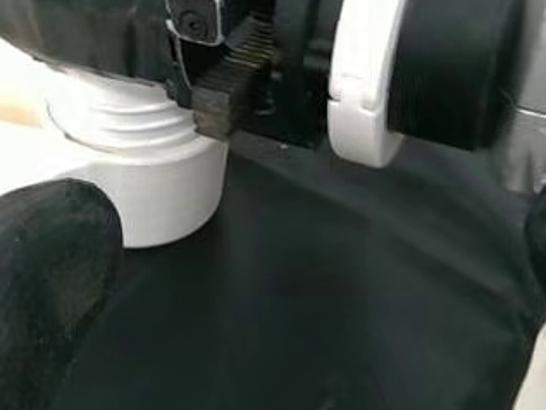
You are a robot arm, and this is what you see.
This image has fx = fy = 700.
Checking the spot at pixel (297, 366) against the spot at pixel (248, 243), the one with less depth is the spot at pixel (297, 366).
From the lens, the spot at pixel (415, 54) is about 5.1 inches away.
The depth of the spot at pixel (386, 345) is 9.3 inches.
